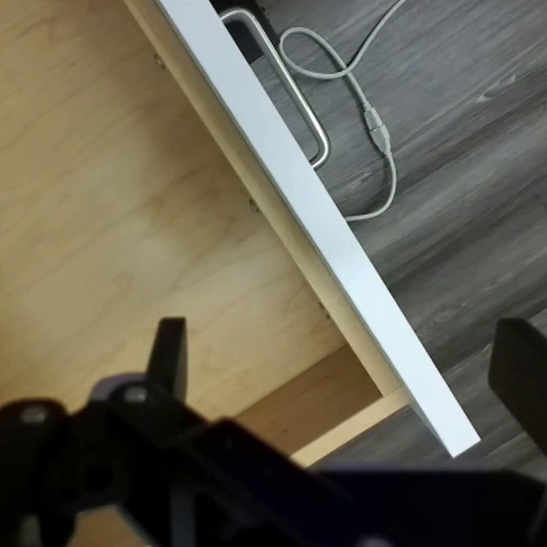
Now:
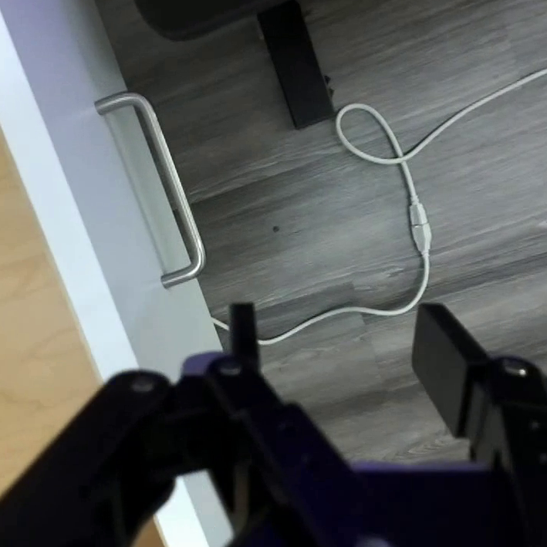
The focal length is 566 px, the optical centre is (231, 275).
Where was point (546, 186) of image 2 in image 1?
[475, 63]
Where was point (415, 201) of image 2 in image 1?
[368, 107]
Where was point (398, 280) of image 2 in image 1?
[369, 184]
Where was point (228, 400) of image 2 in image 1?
on the gripper
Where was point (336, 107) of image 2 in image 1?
[277, 35]
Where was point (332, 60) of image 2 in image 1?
out of view
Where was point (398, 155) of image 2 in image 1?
[342, 67]
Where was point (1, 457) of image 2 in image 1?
hidden
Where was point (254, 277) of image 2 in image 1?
hidden
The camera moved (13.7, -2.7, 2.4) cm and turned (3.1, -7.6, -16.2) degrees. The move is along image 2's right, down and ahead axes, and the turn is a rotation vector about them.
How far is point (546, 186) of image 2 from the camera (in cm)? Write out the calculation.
Match in image 1: (475, 63)
Lens distortion: small
Without the rotation = (475, 63) rotated by (-3.1, 7.6, 16.2) degrees = (614, 174)
Parallax in x = 614 - 546 = 68 px
Pixels from centre = 614 - 231 = 383 px
Depth = (focal length * move right - pixels from centre * move ahead) / parallax = (566 * 13.7 - 383 * 2.4) / 68 = (7754.2 - 919.2) / 68 = 6835 / 68 = 100.5 cm
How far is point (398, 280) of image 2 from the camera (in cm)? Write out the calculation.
Match in image 1: (369, 184)
Lens distortion: small
Without the rotation = (369, 184) rotated by (-3.1, 7.6, 16.2) degrees = (466, 266)
Parallax in x = 466 - 398 = 68 px
Pixels from centre = 466 - 231 = 235 px
Depth = (focal length * move right - pixels from centre * move ahead) / parallax = (566 * 13.7 - 235 * 2.4) / 68 = (7754.2 - 564) / 68 = 7190.2 / 68 = 105.7 cm
